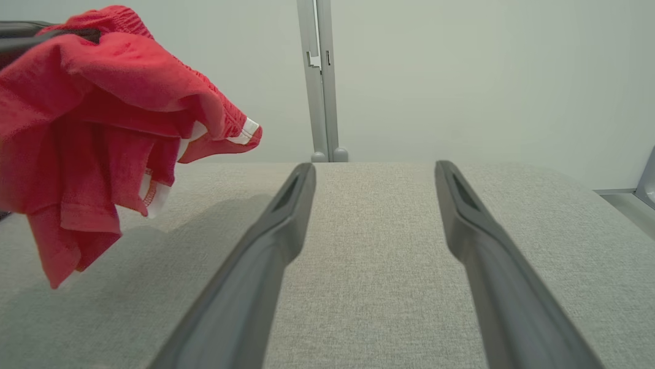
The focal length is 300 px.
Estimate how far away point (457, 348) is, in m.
0.215
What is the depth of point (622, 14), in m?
0.668
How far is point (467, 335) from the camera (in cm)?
22.2
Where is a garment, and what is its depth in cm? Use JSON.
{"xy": [98, 113], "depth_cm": 17.5}
